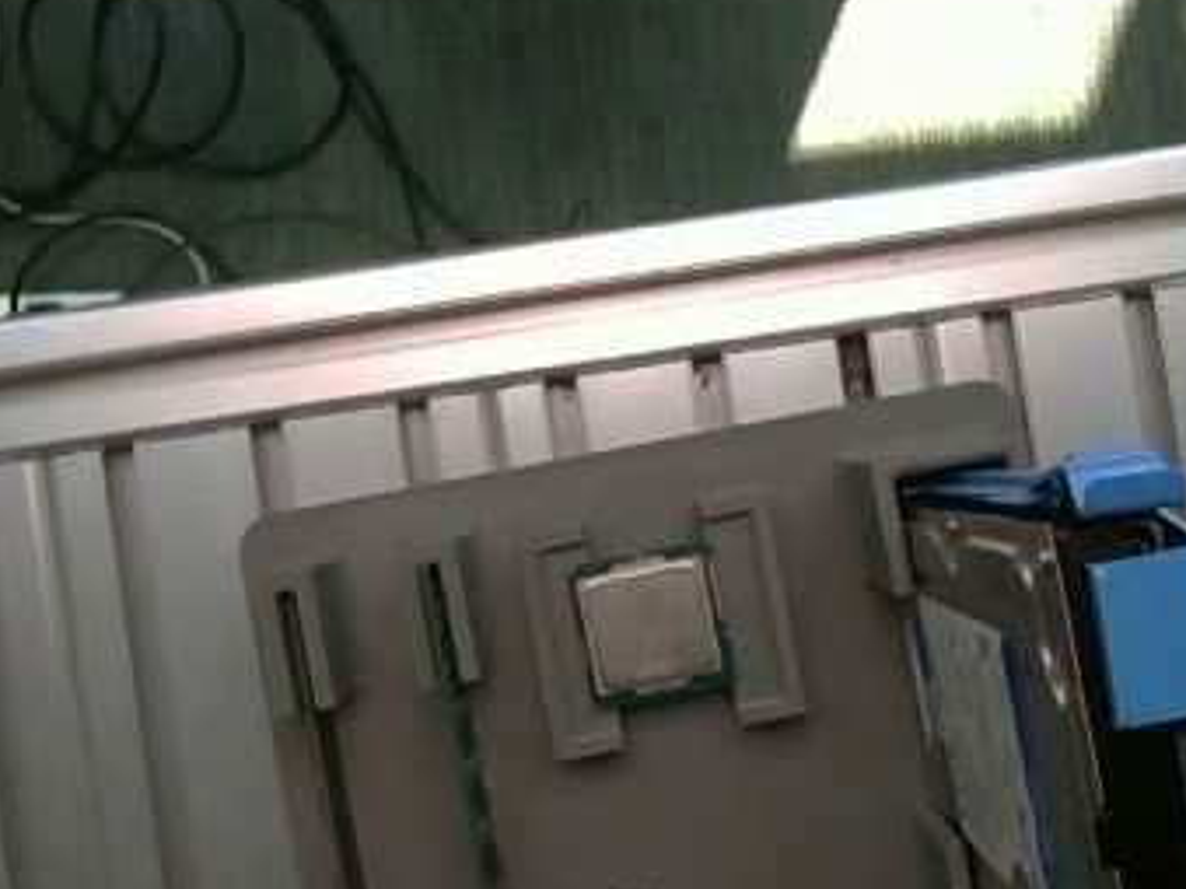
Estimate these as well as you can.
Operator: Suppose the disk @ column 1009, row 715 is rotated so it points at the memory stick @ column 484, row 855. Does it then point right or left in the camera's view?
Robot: Left
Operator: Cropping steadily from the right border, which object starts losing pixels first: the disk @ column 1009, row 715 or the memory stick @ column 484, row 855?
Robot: The disk
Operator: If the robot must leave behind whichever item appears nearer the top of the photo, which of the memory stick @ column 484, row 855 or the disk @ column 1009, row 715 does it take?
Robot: The memory stick
